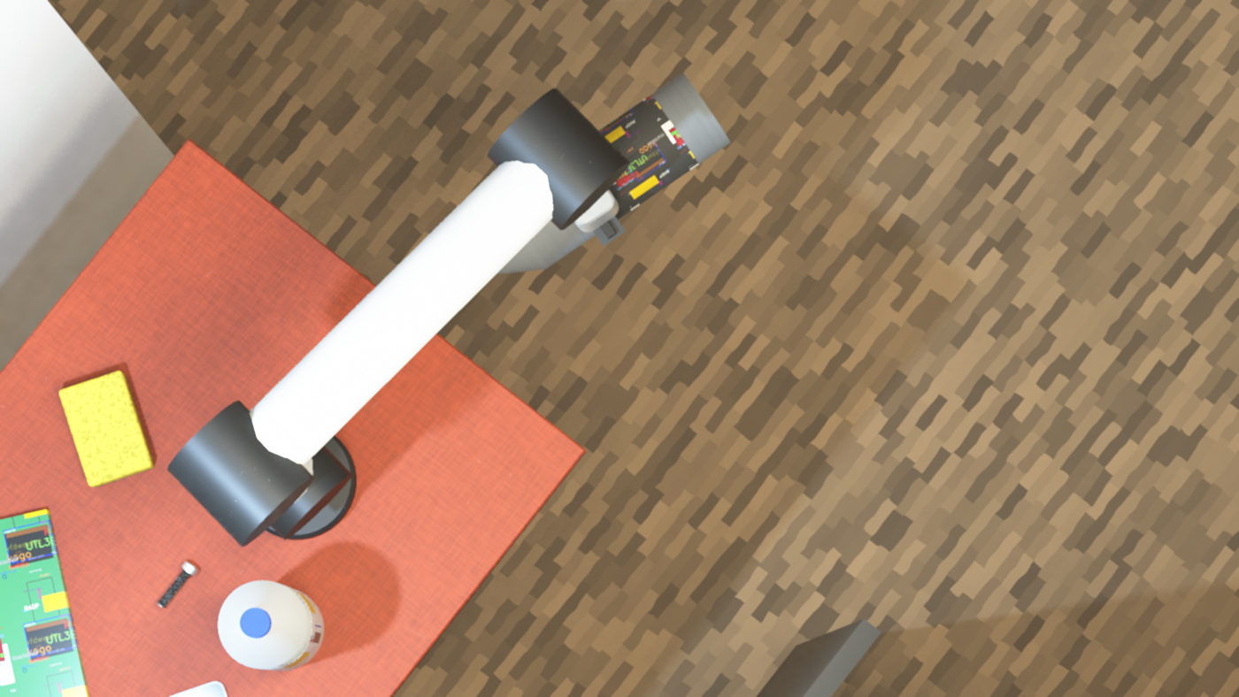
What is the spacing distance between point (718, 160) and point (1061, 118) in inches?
17.68

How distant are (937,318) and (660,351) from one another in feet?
1.183

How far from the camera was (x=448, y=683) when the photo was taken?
507.5 cm

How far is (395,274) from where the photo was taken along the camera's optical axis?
379.3 centimetres

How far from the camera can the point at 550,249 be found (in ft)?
13.410

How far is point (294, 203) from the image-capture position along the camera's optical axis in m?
5.132

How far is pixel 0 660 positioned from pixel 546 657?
107.8cm

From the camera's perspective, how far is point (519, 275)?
16.808 ft

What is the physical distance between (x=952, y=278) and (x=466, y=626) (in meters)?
0.772

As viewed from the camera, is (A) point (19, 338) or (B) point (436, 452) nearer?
(B) point (436, 452)

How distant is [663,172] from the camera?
13.398 feet

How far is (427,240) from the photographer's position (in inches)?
149.91

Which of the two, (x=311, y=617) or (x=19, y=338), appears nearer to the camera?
(x=311, y=617)

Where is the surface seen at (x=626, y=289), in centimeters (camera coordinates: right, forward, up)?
(0.9, 512.1, 7.6)

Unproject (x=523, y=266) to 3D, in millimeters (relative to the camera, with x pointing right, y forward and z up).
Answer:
(-99, 4100, 85)

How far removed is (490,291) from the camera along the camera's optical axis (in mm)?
5121

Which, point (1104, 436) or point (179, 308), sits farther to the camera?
point (1104, 436)
